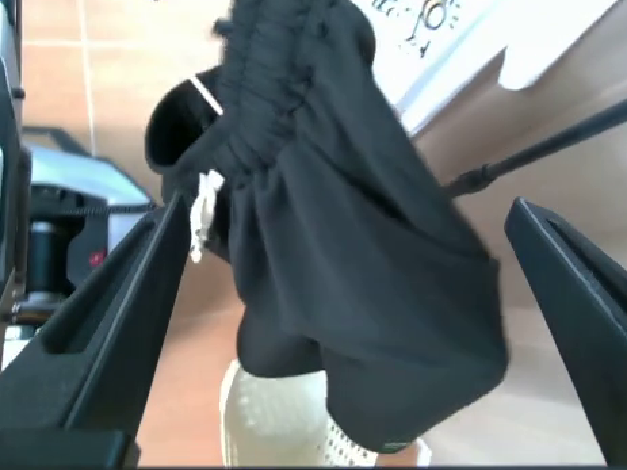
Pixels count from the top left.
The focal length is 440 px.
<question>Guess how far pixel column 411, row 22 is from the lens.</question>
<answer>approximately 29.6 in</answer>
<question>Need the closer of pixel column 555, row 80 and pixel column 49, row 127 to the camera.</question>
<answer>pixel column 555, row 80</answer>
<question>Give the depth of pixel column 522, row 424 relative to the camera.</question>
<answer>approximately 33.7 in</answer>
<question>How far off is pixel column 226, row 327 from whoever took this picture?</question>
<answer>approximately 49.9 in</answer>
